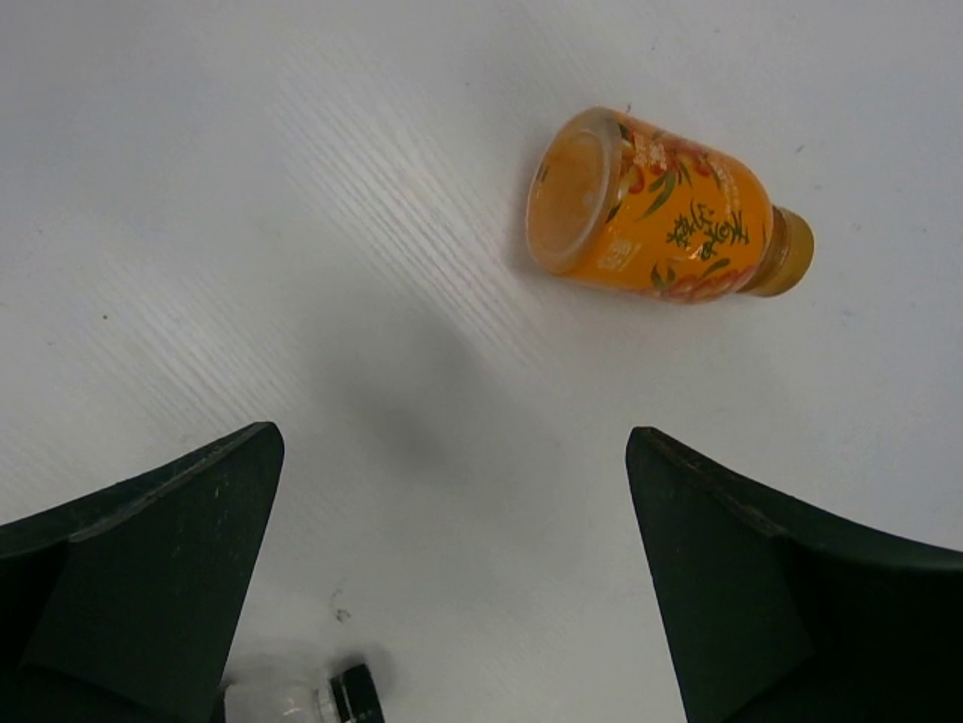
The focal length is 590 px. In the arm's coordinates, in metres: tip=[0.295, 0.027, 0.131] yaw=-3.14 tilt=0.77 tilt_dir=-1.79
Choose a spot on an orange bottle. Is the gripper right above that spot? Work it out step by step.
Orange bottle: at (655, 211)
Going straight down, the gripper lands at: (408, 373)
Error right in the picture ≈ 0.077 m
Error up in the picture ≈ 0.063 m
Picture right, in the arm's axes = (cos(yaw), sin(yaw)) = (cos(-3.14), sin(-3.14)) = (-1.000, -0.002)
Picture up, in the arm's axes = (-sin(yaw), cos(yaw)) = (0.002, -1.000)
Move = error right · picture right + error up · picture up = 0.077 · (-1.000, -0.002) + 0.063 · (0.002, -1.000) = (-0.077, -0.063) m
New position = tip + move = (0.295, 0.027) + (-0.077, -0.063) = (0.218, -0.036) m
Distance to move = √((-0.077)² + (-0.063)²) = 0.099 m
Lined up (within 0.02 m)? 0.099 ≥ 0.02, so no
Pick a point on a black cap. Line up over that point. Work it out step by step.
Black cap: at (360, 696)
Going straight down, the gripper lands at: (408, 373)
Error right in the picture ≈ -0.024 m
Error up in the picture ≈ -0.143 m
Picture right, in the arm's axes = (cos(yaw), sin(yaw)) = (cos(-3.14), sin(-3.14)) = (-1.000, -0.002)
Picture up, in the arm's axes = (-sin(yaw), cos(yaw)) = (0.002, -1.000)
Move = error right · picture right + error up · picture up = -0.024 · (-1.000, -0.002) + (-0.143) · (0.002, -1.000) = (0.024, 0.143) m
New position = tip + move = (0.295, 0.027) + (0.024, 0.143) = (0.319, 0.170) m
Distance to move = √(0.024² + 0.143²) = 0.145 m
Lined up to begin with (within 0.02 m)? 0.145 ≥ 0.02, so no
